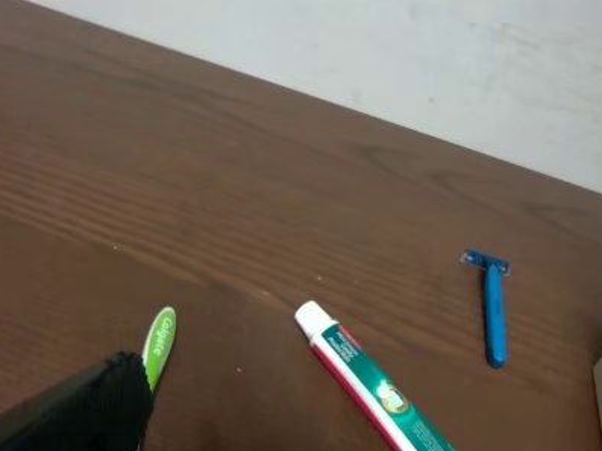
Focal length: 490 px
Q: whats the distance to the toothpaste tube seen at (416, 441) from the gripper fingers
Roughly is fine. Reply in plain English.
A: The gap is 0.18 m.
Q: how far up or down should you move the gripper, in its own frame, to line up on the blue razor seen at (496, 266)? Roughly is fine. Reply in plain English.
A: Move the gripper 0.15 m down.
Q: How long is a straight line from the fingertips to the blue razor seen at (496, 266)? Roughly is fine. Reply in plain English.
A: Roughly 0.32 m.
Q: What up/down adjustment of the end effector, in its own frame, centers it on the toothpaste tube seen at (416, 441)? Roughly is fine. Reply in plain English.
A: Shift 0.15 m down.
